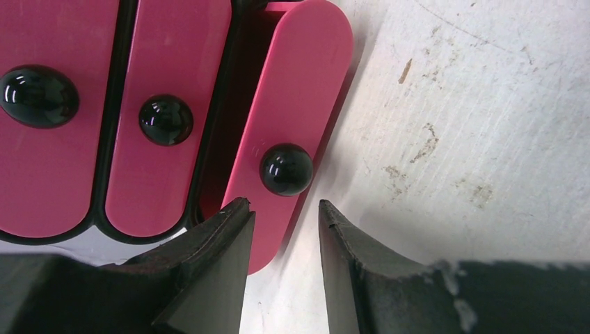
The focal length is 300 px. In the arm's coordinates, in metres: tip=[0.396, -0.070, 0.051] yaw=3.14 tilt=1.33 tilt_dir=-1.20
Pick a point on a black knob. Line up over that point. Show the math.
Black knob: at (40, 101)
Where the gripper would land: (349, 210)
Error right in the picture: about -0.045 m
Error up in the picture: about 0.045 m
Picture right, in the arm's axes = (cos(yaw), sin(yaw)) = (cos(3.14), sin(3.14)) = (-1.000, 0.002)
Picture up, in the arm's axes = (-sin(yaw), cos(yaw)) = (-0.002, -1.000)
Move = error right * picture right + error up * picture up = -0.045 * (-1.000, 0.002) + 0.045 * (-0.002, -1.000) = (0.045, -0.045) m
New position = tip + move = (0.396, -0.070) + (0.045, -0.045) = (0.441, -0.115) m
Length of the move = sqrt(0.045^2 + (-0.045)^2) = 0.064 m
Already lined up (within 0.02 m)? 0.064 >= 0.02, so no
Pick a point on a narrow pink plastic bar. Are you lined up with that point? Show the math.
Narrow pink plastic bar: at (310, 51)
Where the gripper would land: (349, 210)
Error right in the picture: about 0.015 m (as if seen from straight overhead; perspective puts the point's pixel left of the landing spot)
Error up in the picture: about 0.081 m
Picture right, in the arm's axes = (cos(yaw), sin(yaw)) = (cos(3.14), sin(3.14)) = (-1.000, 0.002)
Picture up, in the arm's axes = (-sin(yaw), cos(yaw)) = (-0.002, -1.000)
Move = error right * picture right + error up * picture up = 0.015 * (-1.000, 0.002) + 0.081 * (-0.002, -1.000) = (-0.015, -0.081) m
New position = tip + move = (0.396, -0.070) + (-0.015, -0.081) = (0.381, -0.151) m
Length of the move = sqrt((-0.015)^2 + (-0.081)^2) = 0.082 m
Lined up (within 0.02 m)? 0.082 >= 0.02, so no
